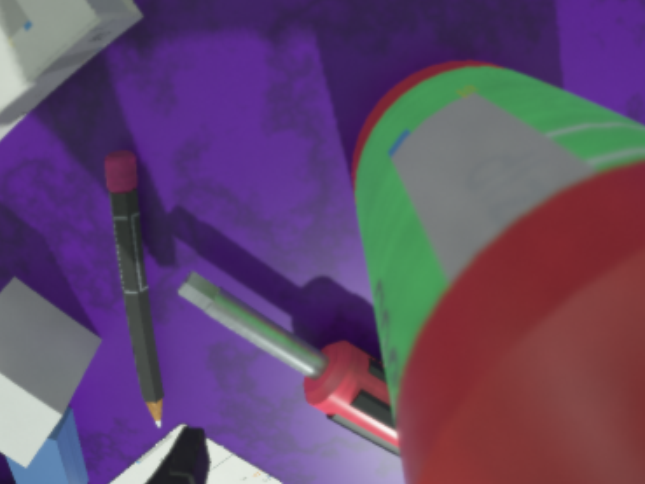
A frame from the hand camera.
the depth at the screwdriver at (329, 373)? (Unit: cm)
15.4 centimeters.
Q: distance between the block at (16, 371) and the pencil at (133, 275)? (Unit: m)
0.048 meters.
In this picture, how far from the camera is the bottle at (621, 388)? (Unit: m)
0.034 meters.
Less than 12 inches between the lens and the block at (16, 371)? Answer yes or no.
Yes.
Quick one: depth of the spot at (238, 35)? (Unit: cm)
12.9 centimeters.
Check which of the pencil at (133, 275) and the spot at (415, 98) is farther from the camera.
The pencil at (133, 275).
